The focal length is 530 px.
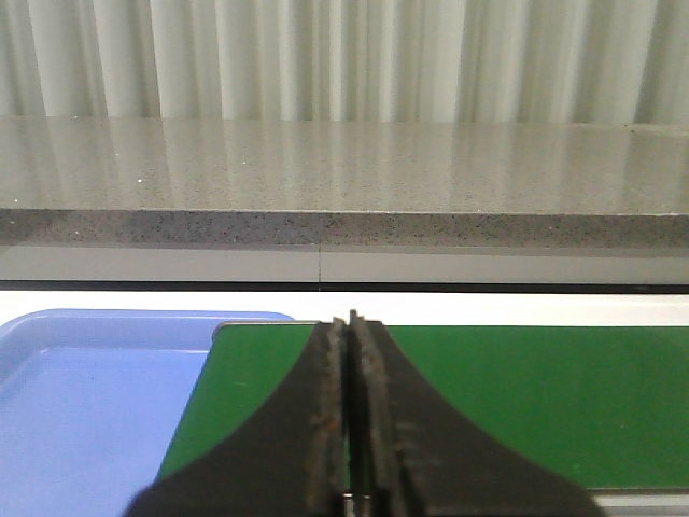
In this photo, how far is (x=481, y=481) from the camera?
0.201 ft

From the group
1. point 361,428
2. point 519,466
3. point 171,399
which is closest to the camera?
point 519,466

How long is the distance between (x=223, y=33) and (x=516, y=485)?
3.596ft

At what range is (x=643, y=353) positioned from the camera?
360mm

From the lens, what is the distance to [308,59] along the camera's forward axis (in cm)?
108.8

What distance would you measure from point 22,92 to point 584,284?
1102mm

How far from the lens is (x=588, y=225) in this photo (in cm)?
56.5

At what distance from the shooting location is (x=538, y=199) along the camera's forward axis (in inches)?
23.60

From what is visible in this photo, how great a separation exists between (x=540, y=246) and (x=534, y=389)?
0.919 ft

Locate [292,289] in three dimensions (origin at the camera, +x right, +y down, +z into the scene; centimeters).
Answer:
(-6.1, 6.3, 60.3)

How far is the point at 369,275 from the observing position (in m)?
0.594

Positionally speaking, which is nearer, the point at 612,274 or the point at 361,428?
the point at 361,428

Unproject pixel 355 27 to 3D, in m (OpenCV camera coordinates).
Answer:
(0.021, -0.409, 1.049)

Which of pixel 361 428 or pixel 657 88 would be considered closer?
pixel 361 428

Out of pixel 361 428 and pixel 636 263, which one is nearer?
pixel 361 428

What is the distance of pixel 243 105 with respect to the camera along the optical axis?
1097mm

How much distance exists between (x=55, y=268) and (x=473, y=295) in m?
0.463

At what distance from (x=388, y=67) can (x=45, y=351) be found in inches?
31.81

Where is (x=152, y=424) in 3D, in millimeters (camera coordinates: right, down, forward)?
(-141, 139, 389)

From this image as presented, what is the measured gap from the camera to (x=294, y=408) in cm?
8.1

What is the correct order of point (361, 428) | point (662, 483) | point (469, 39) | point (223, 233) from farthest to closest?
1. point (469, 39)
2. point (223, 233)
3. point (662, 483)
4. point (361, 428)

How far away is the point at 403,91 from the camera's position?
1.083 meters

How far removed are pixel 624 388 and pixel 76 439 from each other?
1.205ft
